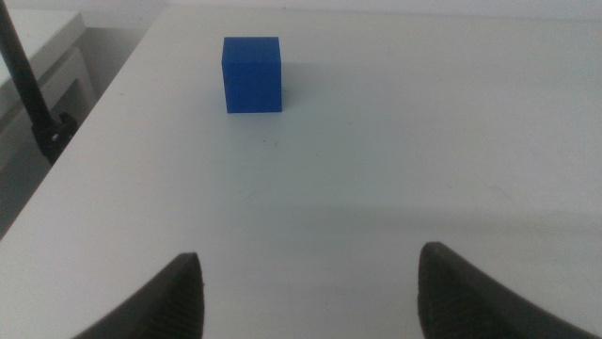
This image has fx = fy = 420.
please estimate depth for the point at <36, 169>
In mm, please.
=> Around 484 mm.
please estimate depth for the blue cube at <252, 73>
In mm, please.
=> Around 368 mm.
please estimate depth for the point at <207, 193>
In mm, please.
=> Around 310 mm.
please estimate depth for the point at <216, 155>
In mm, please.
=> Around 345 mm.
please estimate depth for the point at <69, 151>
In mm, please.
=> Around 343 mm.
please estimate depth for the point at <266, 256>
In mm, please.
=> Around 267 mm.
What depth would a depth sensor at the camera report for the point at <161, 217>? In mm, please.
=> I'd estimate 292 mm.
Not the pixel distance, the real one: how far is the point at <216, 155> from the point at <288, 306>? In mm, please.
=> Around 150 mm.
